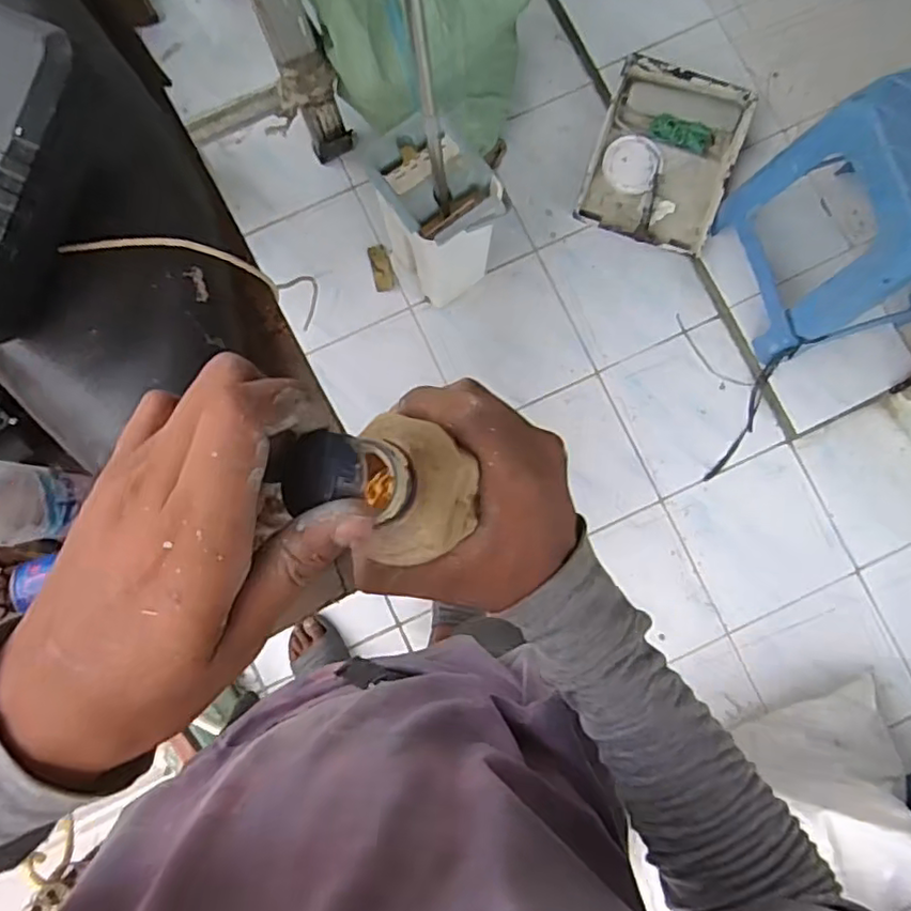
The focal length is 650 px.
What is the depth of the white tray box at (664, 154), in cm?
139.2
